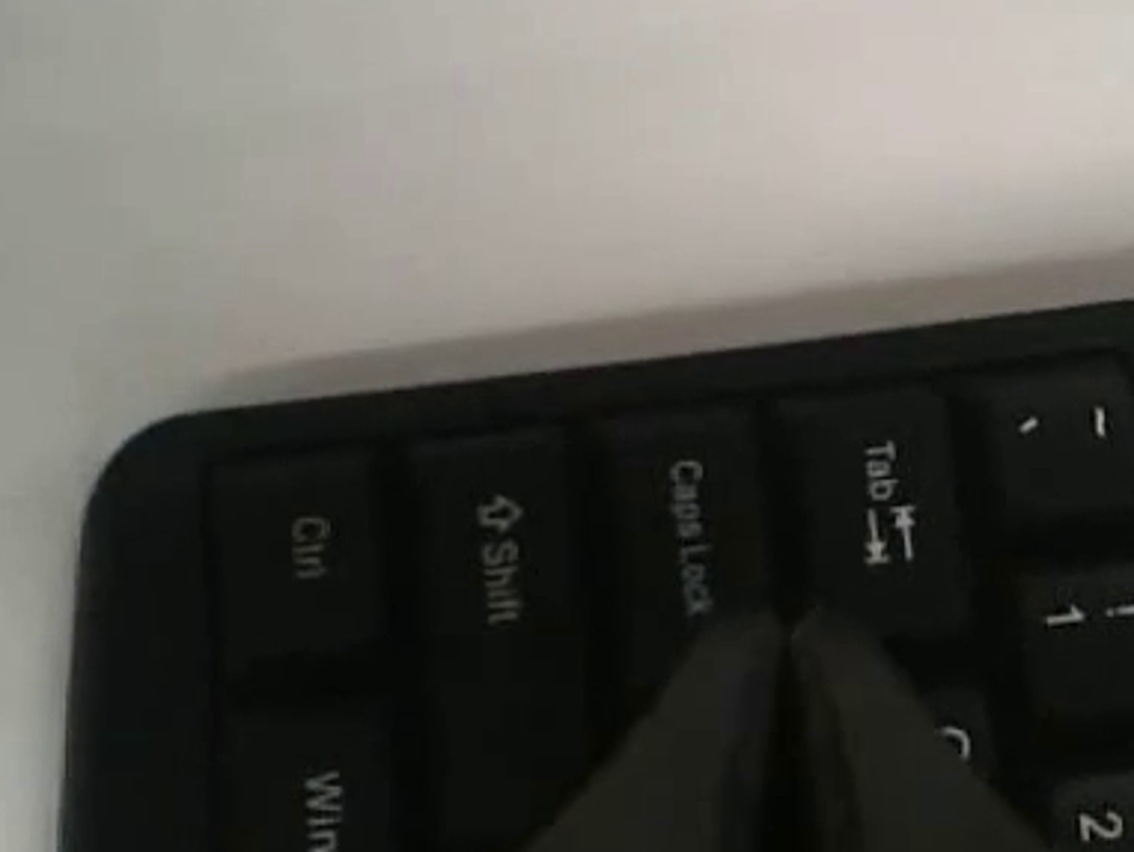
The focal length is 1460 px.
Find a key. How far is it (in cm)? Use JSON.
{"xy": [870, 451], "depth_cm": 14.5}
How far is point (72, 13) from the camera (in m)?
0.173
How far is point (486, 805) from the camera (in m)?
0.138
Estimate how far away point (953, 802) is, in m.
0.084
